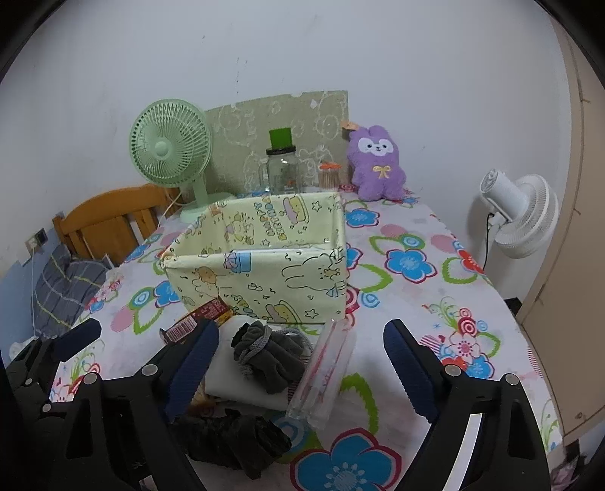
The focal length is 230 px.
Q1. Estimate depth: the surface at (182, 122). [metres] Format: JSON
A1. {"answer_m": 0.376}

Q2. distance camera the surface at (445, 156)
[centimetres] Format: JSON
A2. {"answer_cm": 57.3}

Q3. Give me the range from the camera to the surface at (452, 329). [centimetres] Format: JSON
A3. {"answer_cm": 21.3}

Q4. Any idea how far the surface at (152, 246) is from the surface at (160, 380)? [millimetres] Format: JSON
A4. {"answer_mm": 523}

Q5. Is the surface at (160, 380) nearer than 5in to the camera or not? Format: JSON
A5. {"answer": true}

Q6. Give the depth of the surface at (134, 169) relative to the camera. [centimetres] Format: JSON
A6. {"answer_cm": 63.0}

